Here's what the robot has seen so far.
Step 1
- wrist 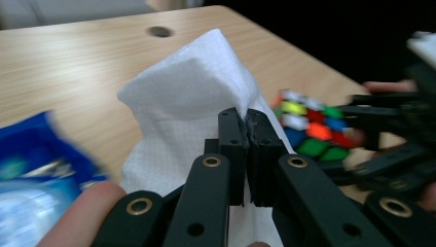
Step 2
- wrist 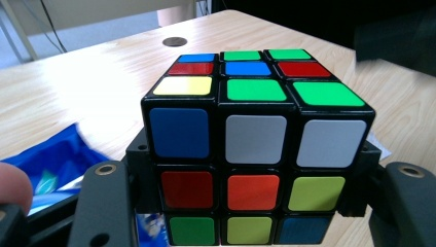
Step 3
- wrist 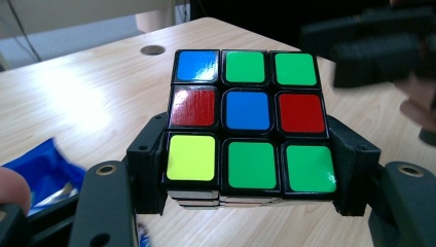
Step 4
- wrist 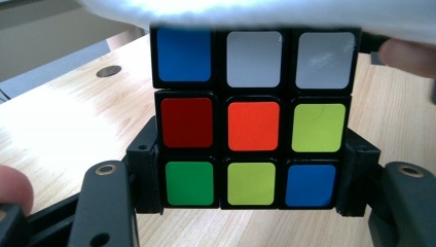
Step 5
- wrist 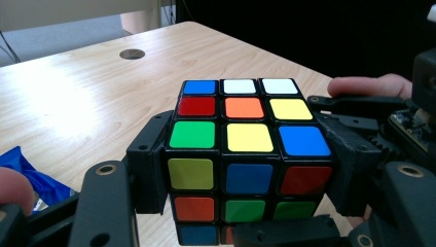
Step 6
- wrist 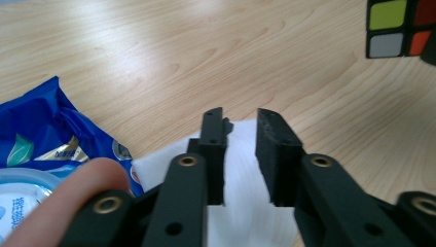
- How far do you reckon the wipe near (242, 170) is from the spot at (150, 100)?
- about 10.6 cm
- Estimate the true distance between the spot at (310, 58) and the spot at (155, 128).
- about 18.9 cm
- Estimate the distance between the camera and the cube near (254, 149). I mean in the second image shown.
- about 6.6 cm
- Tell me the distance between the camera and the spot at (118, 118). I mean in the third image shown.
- about 29.6 cm
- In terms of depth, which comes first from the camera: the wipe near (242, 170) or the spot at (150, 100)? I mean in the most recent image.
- the wipe near (242, 170)
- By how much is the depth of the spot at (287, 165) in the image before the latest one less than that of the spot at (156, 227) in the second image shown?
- 9.3 cm
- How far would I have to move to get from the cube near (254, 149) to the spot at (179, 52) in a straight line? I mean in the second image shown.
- about 38.3 cm
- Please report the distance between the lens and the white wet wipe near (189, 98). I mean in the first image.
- about 13.0 cm
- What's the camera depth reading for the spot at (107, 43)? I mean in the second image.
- about 43.2 cm
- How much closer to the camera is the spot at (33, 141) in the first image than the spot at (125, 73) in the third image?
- 19.0 cm
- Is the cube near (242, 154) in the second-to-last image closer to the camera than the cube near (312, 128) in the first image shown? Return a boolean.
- true
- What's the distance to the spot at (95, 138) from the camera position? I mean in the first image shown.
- about 24.3 cm
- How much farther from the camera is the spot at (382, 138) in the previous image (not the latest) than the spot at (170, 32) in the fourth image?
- 5.4 cm
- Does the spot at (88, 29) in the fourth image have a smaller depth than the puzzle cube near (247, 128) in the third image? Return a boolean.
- false
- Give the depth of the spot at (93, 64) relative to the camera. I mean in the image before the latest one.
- about 40.8 cm
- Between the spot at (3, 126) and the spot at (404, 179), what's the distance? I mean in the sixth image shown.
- about 28.5 cm
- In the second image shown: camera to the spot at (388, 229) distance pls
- about 6.3 cm
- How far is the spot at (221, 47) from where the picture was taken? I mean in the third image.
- about 48.0 cm
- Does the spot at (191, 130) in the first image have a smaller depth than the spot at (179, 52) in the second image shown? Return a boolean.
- true
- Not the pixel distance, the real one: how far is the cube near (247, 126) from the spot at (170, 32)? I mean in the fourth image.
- about 3.7 cm
